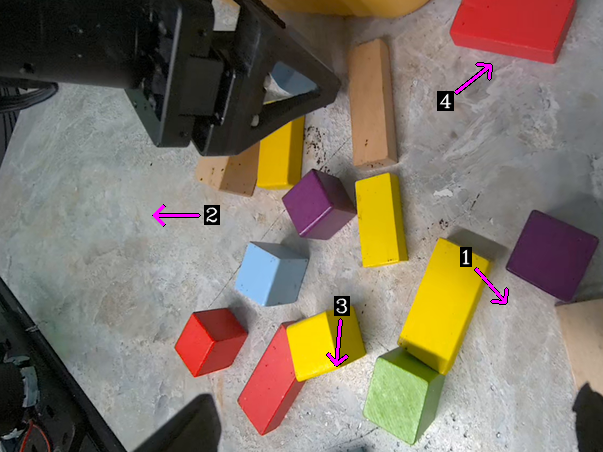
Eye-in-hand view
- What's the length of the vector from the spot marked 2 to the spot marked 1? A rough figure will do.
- 12 inches.
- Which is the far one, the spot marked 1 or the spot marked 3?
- The spot marked 3.
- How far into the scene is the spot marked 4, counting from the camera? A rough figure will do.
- 7 inches.
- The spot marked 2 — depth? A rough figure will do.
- 14 inches.
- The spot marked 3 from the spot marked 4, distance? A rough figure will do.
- 7 inches.
